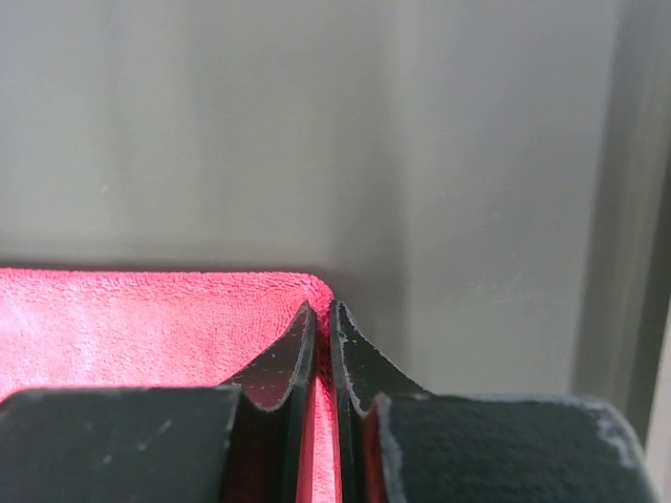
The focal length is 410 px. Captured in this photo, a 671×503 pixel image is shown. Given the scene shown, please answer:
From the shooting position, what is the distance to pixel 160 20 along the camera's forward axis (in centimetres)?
14.4

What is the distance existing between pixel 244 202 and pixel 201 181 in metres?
0.018

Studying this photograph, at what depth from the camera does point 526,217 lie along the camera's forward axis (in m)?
0.134

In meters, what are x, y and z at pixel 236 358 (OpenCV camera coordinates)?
(-0.036, 0.038, 0.150)

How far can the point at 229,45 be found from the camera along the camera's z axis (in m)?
0.141

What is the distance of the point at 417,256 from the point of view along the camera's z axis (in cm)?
14.2

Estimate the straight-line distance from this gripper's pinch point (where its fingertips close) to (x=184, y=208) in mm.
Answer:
65

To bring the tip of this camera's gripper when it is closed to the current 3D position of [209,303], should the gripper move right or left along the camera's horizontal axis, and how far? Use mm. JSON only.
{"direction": "left", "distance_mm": 42}

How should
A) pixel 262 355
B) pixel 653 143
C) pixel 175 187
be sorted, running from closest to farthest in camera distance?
pixel 262 355 < pixel 653 143 < pixel 175 187

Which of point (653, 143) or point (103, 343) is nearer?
point (653, 143)

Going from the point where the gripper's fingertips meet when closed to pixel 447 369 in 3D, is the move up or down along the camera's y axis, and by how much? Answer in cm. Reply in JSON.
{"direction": "down", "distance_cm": 2.1}

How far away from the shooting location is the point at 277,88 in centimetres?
14.1

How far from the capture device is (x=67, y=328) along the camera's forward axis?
155mm

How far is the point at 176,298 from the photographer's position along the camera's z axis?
0.151 meters

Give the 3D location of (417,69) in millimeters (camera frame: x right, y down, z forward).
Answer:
(27, -60, 132)

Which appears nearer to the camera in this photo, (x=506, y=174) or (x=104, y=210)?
(x=506, y=174)

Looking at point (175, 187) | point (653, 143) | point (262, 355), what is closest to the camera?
point (262, 355)

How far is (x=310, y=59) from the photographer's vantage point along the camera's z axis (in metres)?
0.137

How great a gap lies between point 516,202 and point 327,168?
6.4 cm

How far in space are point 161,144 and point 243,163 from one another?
0.033m

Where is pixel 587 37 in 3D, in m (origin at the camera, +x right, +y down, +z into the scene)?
(0.076, -0.066, 0.123)

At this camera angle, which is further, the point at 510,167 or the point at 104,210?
the point at 104,210

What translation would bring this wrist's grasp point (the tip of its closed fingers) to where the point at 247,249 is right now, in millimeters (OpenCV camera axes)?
(-29, -22, 3)

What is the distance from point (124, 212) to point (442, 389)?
13.8cm

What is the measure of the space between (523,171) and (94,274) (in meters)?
0.157

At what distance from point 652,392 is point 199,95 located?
18.6 cm

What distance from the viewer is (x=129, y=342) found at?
0.154 meters
